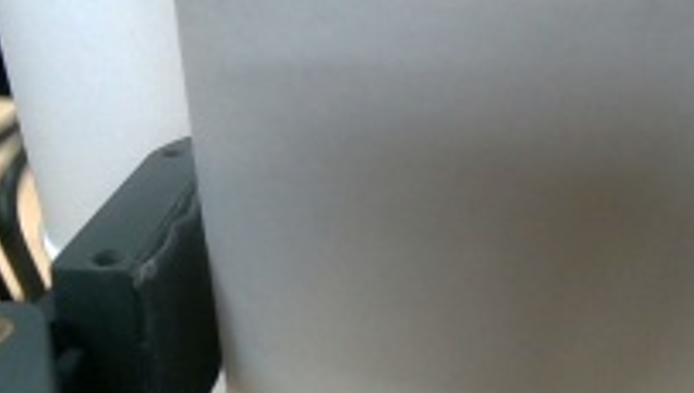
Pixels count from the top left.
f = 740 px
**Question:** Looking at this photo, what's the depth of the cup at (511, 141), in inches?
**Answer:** Approximately 2.0 inches.

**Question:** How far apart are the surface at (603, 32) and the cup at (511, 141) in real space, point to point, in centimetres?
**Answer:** That's roughly 1.0 centimetres.

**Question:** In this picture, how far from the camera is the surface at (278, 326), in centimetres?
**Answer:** Roughly 6.9 centimetres.

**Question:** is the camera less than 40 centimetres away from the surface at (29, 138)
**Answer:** Yep

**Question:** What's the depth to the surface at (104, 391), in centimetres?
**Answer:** Maybe 7.5 centimetres.

